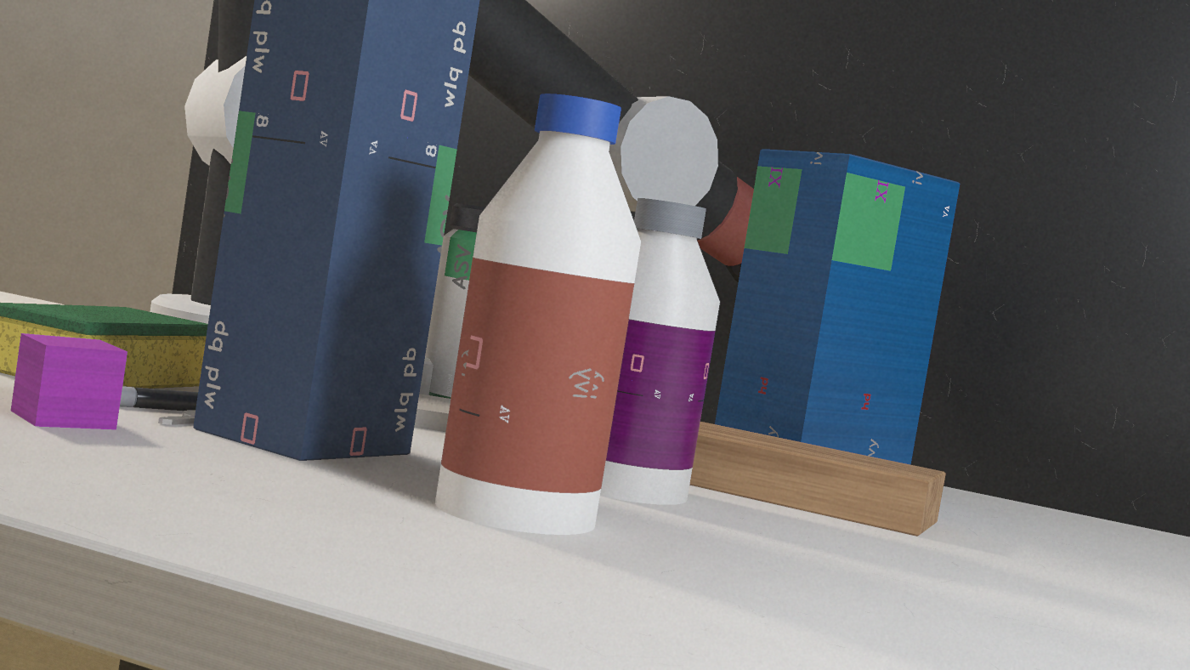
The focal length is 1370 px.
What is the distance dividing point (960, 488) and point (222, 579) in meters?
0.852

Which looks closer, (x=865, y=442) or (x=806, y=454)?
(x=806, y=454)

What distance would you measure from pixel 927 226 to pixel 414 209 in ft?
0.942

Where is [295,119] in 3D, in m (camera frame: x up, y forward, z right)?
(0.087, 0.554, -0.121)

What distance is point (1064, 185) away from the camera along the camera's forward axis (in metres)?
1.088

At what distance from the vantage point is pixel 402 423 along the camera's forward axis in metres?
0.595

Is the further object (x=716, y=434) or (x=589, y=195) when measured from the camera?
(x=716, y=434)

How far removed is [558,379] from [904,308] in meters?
0.297

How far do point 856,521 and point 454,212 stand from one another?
1.020 ft

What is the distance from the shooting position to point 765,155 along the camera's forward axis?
71.8 centimetres

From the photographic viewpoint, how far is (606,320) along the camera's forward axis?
48.5 cm

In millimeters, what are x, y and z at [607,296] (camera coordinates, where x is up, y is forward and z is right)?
(14, 483, 4)

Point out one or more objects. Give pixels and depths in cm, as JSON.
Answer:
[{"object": "box", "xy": [837, 302], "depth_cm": 68.4}, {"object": "bottle", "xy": [543, 332], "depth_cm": 47.6}]

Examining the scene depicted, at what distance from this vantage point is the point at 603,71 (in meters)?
0.906

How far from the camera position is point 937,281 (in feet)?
2.396

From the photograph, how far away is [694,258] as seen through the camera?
58.4 cm

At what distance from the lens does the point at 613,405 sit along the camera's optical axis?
501mm

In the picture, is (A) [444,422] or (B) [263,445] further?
(A) [444,422]
